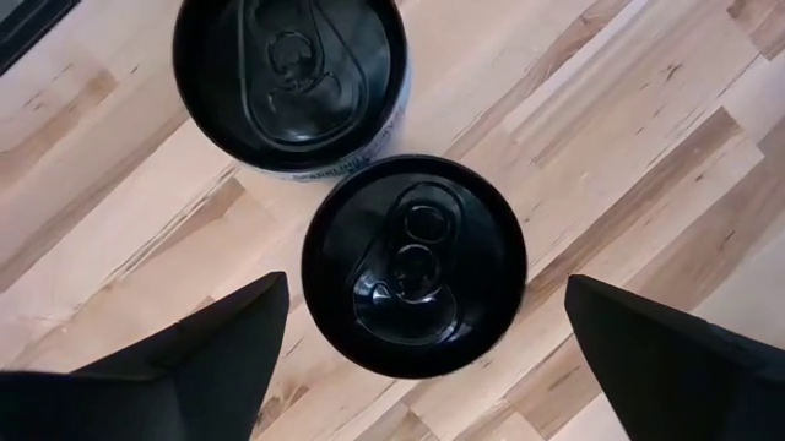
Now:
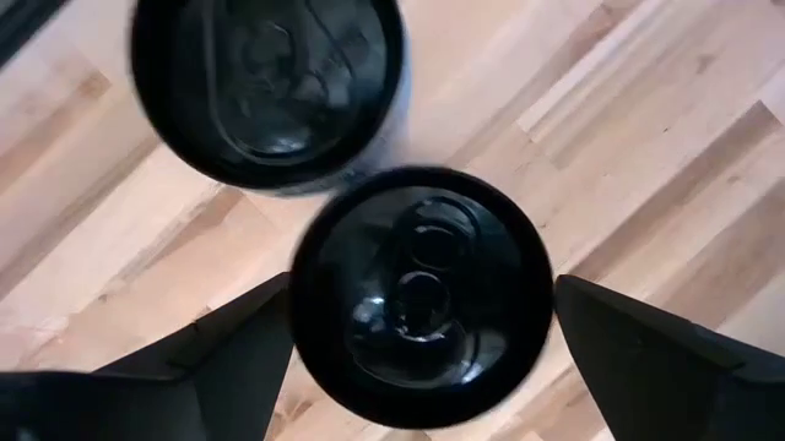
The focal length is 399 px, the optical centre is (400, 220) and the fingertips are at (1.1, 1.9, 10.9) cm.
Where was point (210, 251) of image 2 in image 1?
[213, 242]
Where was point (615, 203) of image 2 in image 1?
[592, 199]
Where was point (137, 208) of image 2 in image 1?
[143, 201]
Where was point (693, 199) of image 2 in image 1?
[664, 195]
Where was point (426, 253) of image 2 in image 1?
[419, 229]
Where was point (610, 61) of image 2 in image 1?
[588, 68]
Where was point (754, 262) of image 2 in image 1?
[720, 253]
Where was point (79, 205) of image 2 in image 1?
[85, 198]
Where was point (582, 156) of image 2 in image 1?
[561, 155]
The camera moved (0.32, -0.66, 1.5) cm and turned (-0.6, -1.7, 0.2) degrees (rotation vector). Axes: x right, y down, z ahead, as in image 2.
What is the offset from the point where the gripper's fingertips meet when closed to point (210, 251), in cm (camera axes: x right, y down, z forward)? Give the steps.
In image 1: (213, 242)
Lens distortion: small
Corrected for the turn = (213, 242) rotated by (0.6, 1.7, -0.2) degrees = (227, 238)
Disparity in x = 227 - 210 = 17 px
Pixels from centre = 227 - 400 = -173 px
Depth = (focal length * move right - pixels from centre * move ahead) / disparity = (399 * 0.32 - (-173) * 1.5) / 17 = (127.68 - (-259.5)) / 17 = 387.18 / 17 = 22.8 cm
Right of the camera = (x - centre x) * depth / focal length = (210 - 400) * 22.8 / 399 = -10.9 cm
Down from the camera = (y - centre y) * depth / focal length = (251 - 220) * 22.8 / 399 = 1.8 cm
Offset = (right, down, depth) - fingertips = (-10.9, 1.8, 22.8) - (1.1, 1.9, 10.9) = (-12.0, -0.1, 11.9) cm
If I closed now, would that point be between the fingertips? no
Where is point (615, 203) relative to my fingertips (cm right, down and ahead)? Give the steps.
In image 1: (592, 199)
Lens distortion: small
Corrected for the turn = (592, 199) rotated by (0.6, 1.7, -0.2) degrees = (607, 194)
Disparity in y = 194 - 203 = -9 px, too small to triangulate
Depth: about 23.4 cm
Right of the camera = (x - centre x) * depth / focal length = (615 - 400) * 23.4 / 399 = 12.6 cm
Down from the camera = (y - centre y) * depth / focal length = (203 - 220) * 23.4 / 399 = -1.0 cm
Offset = (right, down, depth) - fingertips = (12.6, -1.0, 23.4) - (1.1, 1.9, 10.9) = (11.5, -2.9, 12.5) cm
If I closed now, would that point be between the fingertips? no
